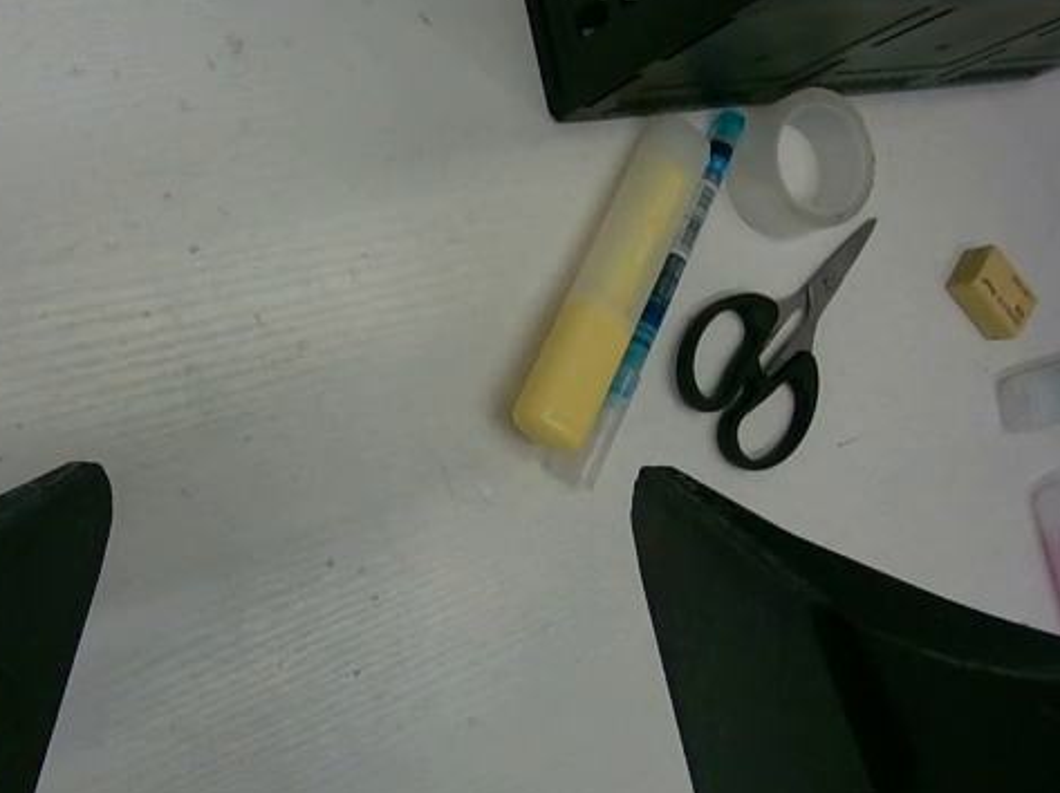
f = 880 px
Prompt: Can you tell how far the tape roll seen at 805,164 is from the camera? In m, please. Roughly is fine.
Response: 0.30 m.

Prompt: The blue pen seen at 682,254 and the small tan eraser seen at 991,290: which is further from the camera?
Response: The small tan eraser.

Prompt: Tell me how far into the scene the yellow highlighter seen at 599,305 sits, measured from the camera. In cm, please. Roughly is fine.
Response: 26 cm.

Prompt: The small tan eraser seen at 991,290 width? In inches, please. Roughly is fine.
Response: 1 in.

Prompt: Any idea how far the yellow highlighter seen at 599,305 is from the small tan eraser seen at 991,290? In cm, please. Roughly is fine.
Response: 19 cm.

